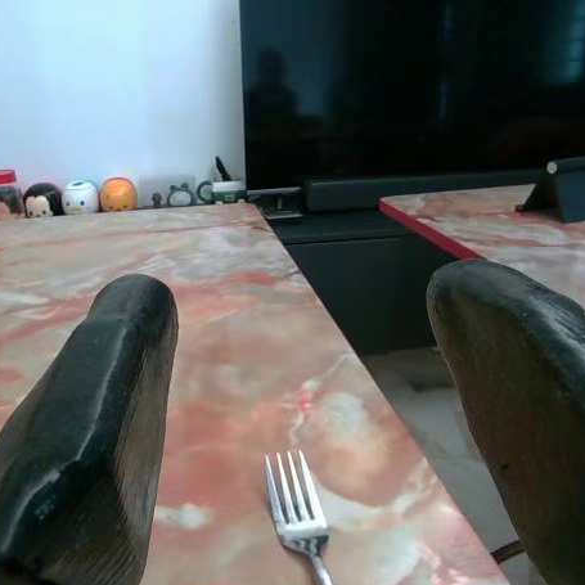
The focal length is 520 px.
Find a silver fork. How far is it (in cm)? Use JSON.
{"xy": [301, 516], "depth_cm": 25.8}
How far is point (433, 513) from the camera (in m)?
0.259
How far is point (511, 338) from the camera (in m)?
0.075
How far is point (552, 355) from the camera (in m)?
0.067
